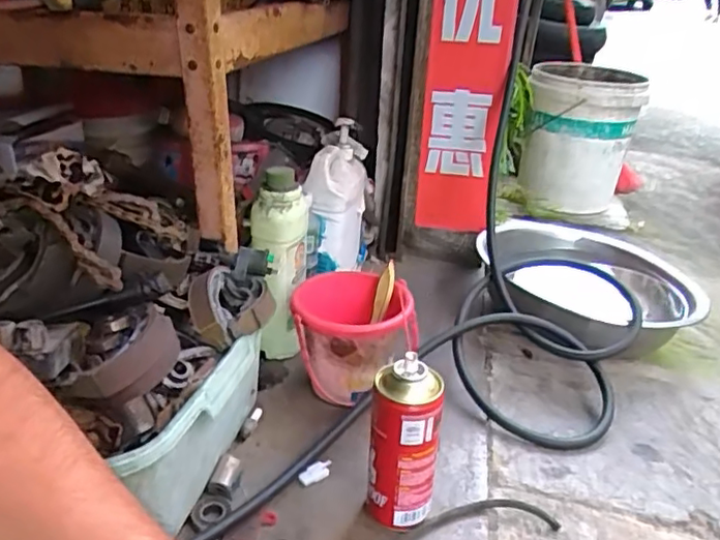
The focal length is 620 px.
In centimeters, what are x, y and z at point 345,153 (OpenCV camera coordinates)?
(-2.5, -19.4, 103.9)

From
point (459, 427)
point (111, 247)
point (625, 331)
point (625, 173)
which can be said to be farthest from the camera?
point (625, 173)

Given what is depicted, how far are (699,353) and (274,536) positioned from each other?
840 millimetres

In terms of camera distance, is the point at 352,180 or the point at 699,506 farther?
the point at 352,180

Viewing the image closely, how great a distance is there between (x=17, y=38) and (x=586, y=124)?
59.35 inches

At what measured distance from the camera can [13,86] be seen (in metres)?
1.614

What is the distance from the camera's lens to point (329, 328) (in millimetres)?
734

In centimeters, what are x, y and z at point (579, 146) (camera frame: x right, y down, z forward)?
(63.4, -35.8, 183.1)

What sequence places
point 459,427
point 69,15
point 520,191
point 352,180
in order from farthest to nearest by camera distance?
point 520,191 > point 352,180 > point 459,427 > point 69,15

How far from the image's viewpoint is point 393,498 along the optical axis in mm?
611

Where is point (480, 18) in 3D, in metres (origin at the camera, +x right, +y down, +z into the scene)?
(0.210, -0.441, 1.099)

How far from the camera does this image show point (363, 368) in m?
0.773

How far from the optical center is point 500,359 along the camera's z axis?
935 millimetres

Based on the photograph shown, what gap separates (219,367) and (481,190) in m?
0.718

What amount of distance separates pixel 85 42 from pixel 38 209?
23.1 cm

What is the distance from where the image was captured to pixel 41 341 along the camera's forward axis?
0.486 meters

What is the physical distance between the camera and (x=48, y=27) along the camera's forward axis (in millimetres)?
677

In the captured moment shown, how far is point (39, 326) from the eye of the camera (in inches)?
19.03

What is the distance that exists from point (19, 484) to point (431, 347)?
24.07 inches

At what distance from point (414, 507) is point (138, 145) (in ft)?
2.943

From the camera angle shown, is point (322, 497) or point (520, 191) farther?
point (520, 191)

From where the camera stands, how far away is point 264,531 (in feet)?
2.059

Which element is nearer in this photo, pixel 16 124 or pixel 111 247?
pixel 111 247
